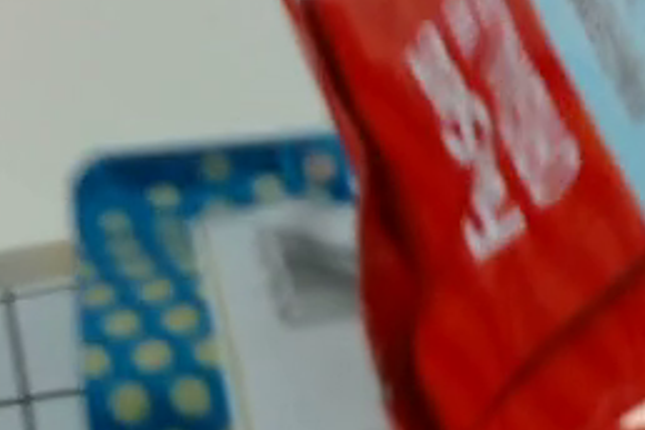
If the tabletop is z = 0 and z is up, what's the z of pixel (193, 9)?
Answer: 0 millimeters
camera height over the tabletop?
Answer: 344 millimeters
